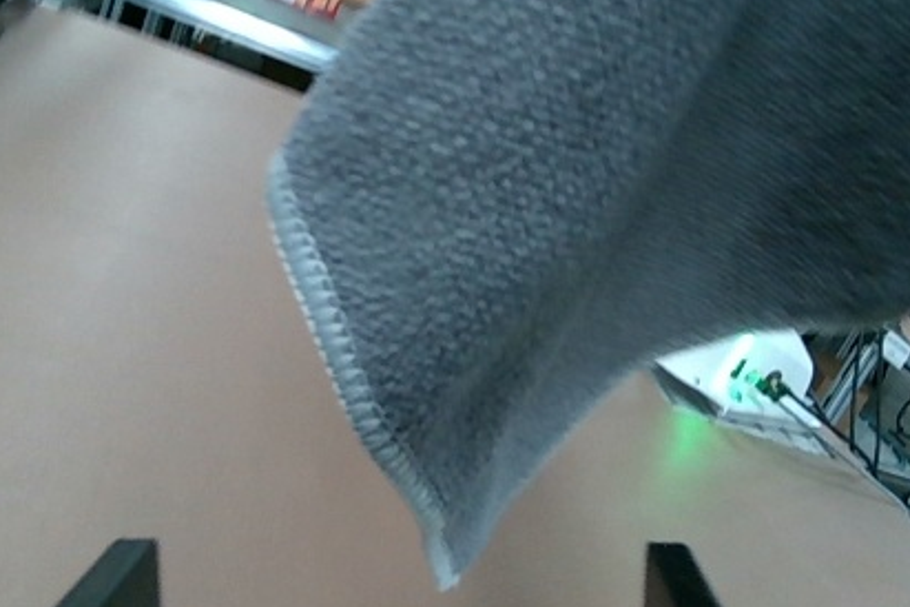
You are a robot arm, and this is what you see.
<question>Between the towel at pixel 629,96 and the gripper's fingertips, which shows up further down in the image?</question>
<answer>the gripper's fingertips</answer>
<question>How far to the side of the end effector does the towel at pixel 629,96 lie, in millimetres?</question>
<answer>35 right</answer>
